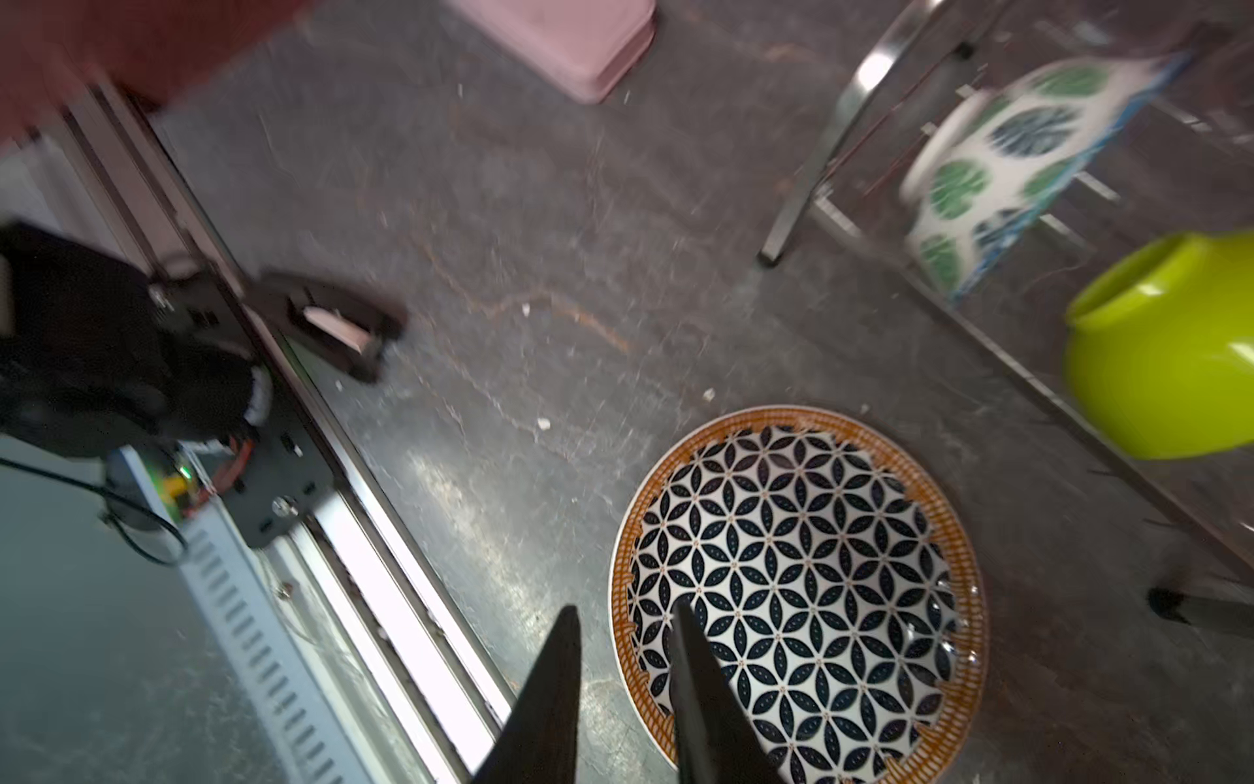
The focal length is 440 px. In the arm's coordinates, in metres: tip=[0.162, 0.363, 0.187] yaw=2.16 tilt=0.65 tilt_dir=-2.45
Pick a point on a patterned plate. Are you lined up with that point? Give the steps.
Patterned plate: at (786, 524)
Spot straight below the gripper: (638, 525)
Offset right in the picture ≈ 0.088 m
Offset up in the picture ≈ 0.002 m
Picture right, in the arm's axes = (cos(yaw), sin(yaw)) = (cos(2.16), sin(2.16)) = (-0.556, 0.831)
Picture up, in the arm's axes = (-sin(yaw), cos(yaw)) = (-0.831, -0.556)
Move = offset right * picture right + offset up * picture up = 0.088 * (-0.556, 0.831) + 0.002 * (-0.831, -0.556) = (-0.051, 0.072) m
Target = tip + move = (0.162, 0.363) + (-0.051, 0.072) = (0.111, 0.435) m
Length of the move = sqrt((-0.051)^2 + 0.072^2) = 0.088 m
Lined up (within 0.02 m)? 0.088 >= 0.02, so no
